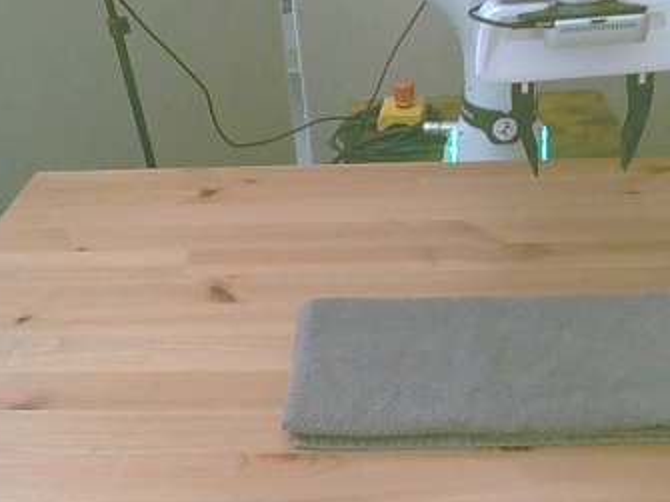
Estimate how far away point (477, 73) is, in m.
0.72
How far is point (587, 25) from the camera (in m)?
0.69
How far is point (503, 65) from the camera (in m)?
0.71
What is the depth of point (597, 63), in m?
0.71
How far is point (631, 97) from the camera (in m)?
0.73
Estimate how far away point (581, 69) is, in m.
0.71
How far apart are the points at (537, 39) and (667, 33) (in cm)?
11.5
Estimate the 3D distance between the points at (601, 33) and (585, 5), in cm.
3.7
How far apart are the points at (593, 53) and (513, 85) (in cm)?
7.7
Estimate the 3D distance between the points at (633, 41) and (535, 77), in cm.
9.1
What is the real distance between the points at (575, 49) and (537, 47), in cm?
3.4
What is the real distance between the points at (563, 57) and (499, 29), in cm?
6.5
